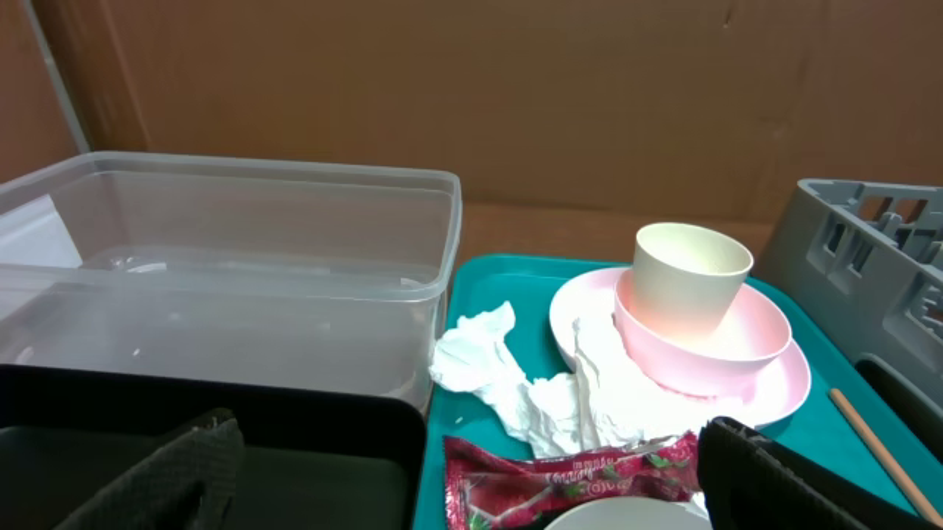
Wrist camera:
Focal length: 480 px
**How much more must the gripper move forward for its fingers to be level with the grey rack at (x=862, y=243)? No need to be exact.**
266 millimetres

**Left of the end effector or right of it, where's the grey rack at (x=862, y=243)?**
Right

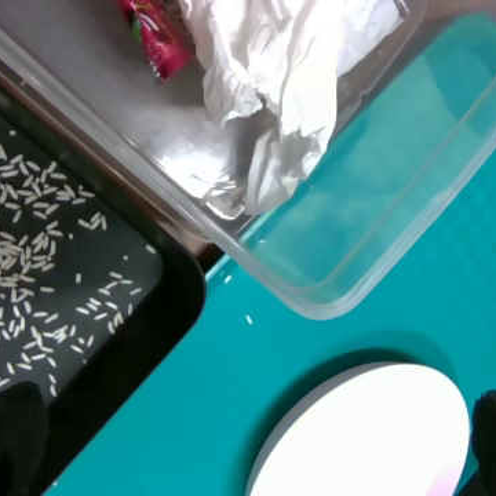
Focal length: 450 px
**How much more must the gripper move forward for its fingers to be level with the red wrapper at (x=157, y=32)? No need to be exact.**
106 millimetres

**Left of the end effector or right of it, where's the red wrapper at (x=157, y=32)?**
Left

